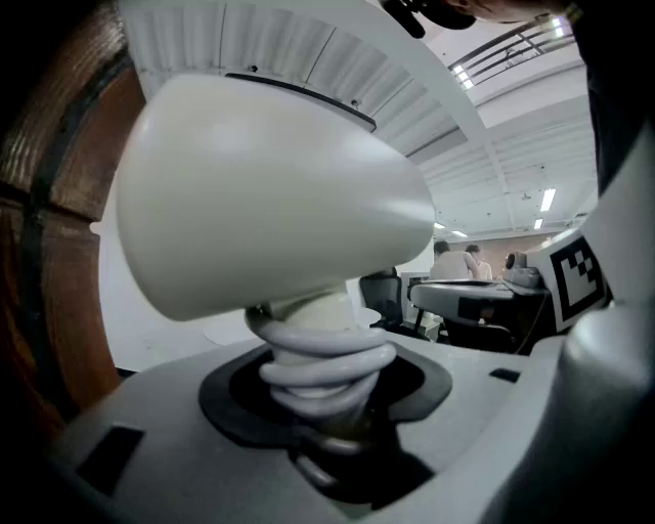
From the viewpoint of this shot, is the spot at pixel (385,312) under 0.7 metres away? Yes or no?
No
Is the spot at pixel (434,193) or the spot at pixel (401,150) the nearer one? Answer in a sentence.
Of the spot at pixel (434,193) and the spot at pixel (401,150), the shallower in depth is the spot at pixel (401,150).
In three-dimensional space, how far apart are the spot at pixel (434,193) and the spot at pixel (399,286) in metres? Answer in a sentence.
The straight-line distance between the spot at pixel (434,193) and the spot at pixel (399,286) is 2.16 metres.
